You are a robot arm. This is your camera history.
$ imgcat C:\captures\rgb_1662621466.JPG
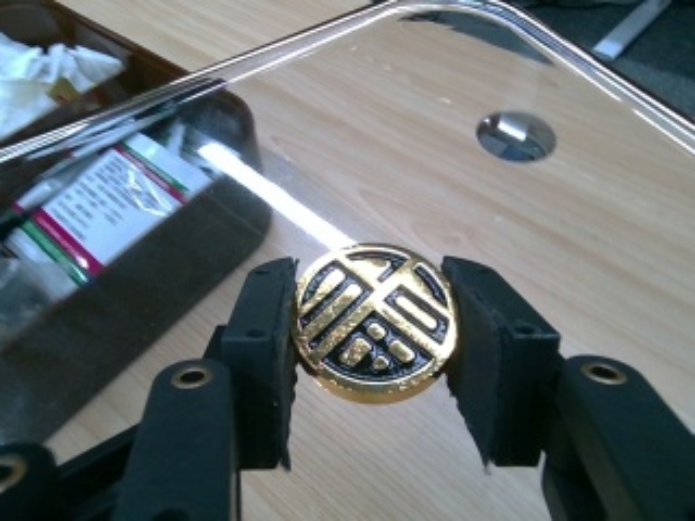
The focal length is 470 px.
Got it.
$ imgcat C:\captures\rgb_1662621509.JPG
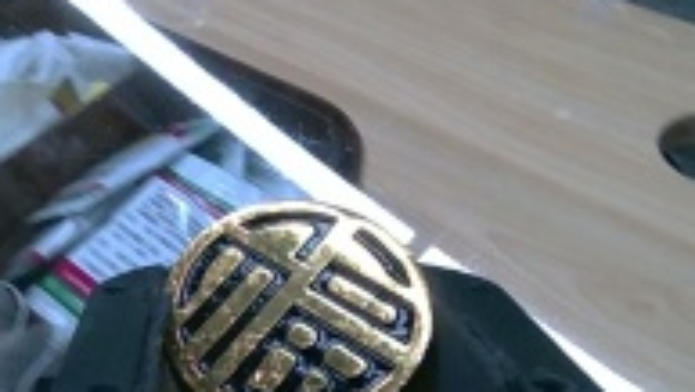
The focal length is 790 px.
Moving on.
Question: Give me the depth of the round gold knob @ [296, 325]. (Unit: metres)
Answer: 0.093 meters

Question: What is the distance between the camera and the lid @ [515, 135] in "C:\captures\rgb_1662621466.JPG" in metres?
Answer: 0.311 meters

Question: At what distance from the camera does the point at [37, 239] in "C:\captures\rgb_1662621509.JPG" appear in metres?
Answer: 0.261 meters

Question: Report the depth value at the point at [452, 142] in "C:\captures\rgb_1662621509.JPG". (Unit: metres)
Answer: 0.371 meters

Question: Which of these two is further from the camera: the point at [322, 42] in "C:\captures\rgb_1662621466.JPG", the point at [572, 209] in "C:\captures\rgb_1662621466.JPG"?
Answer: the point at [322, 42] in "C:\captures\rgb_1662621466.JPG"

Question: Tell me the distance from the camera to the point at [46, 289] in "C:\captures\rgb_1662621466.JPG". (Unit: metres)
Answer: 0.183 meters

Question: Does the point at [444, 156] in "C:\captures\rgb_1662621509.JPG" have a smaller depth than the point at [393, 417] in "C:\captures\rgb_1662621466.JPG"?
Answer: no

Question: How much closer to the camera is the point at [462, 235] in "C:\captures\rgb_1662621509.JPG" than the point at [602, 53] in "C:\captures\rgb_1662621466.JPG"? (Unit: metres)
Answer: 1.145 meters

